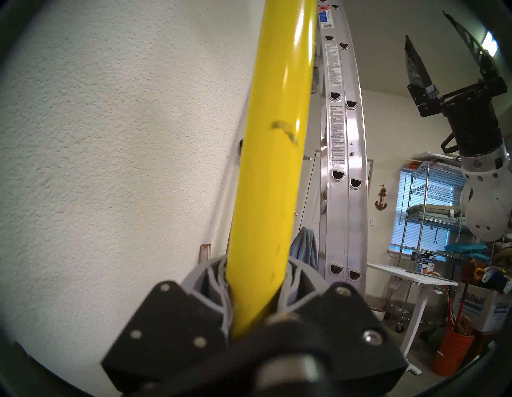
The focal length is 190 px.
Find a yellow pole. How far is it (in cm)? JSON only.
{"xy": [271, 163], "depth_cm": 8.2}
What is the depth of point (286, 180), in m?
0.08
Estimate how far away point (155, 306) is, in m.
0.07
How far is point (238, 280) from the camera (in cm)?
8.7
